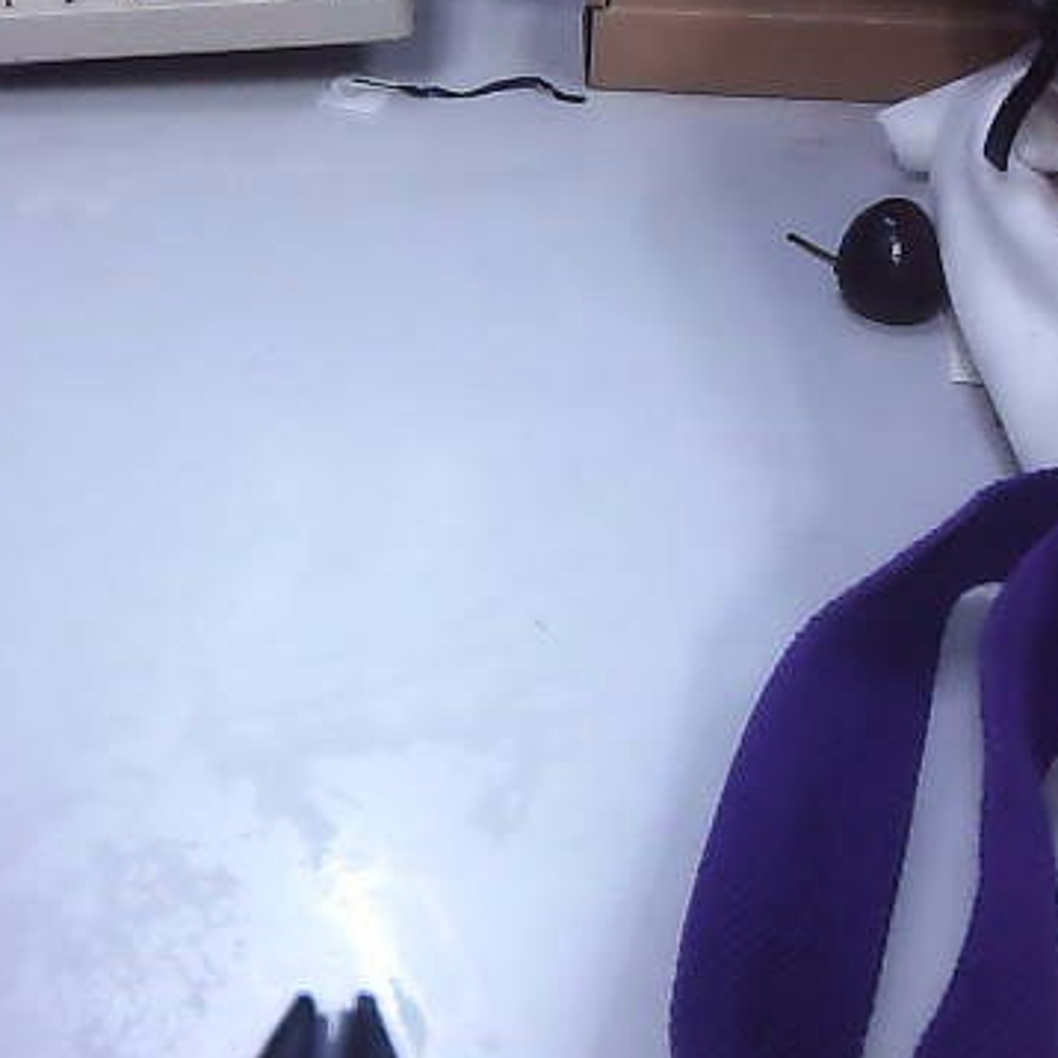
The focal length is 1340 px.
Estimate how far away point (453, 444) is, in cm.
32.1
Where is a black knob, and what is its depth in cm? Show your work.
Position in the image: (891, 255)
Opposite edges: (854, 216), (897, 326)
Size in the image = √((897 − 854)² + (326 − 216)²) = 118 px
Actual size ≈ 3.0 cm
Distance from the camera = focal length × actual size / size in the image = 1340 × 3.0 / 118 = 34.1 cm
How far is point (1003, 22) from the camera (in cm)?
40.4
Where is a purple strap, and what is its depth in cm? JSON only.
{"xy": [1018, 814], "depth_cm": 20.2}
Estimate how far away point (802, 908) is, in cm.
22.8
